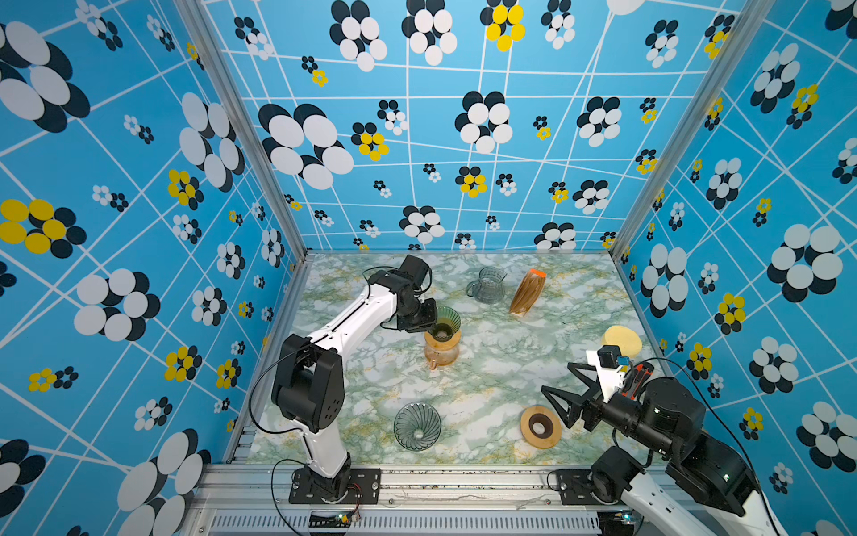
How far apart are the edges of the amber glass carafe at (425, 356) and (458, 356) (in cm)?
9.8
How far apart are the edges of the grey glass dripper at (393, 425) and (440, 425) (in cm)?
11.1
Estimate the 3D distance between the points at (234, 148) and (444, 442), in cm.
94.6
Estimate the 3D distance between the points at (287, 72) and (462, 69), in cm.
43.3
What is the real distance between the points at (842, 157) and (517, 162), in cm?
64.6
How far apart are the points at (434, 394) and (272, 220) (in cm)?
75.3
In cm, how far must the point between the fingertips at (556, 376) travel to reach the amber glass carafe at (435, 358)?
39.2
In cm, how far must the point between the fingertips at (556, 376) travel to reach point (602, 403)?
10.3
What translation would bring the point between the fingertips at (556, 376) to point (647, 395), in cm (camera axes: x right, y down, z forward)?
7.2, -2.1, -17.2
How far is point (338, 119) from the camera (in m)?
0.903
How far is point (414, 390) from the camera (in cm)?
90.5
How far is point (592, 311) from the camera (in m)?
1.063
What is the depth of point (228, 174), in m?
0.858
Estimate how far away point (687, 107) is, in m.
0.865
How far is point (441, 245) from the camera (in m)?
1.244
